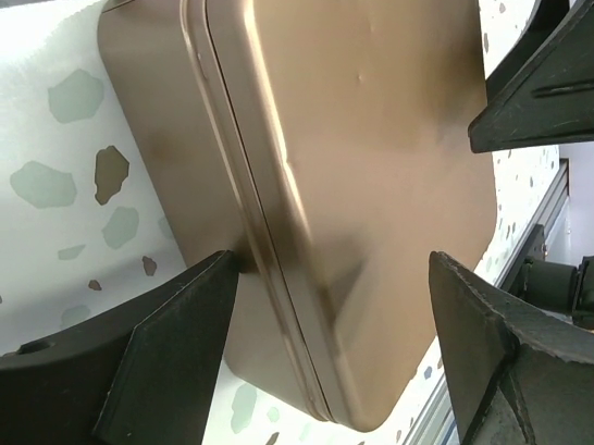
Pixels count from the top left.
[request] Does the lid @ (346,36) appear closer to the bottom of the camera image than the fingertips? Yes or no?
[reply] No
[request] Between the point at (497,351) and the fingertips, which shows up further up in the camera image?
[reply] The fingertips
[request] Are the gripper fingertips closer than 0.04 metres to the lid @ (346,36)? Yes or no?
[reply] No
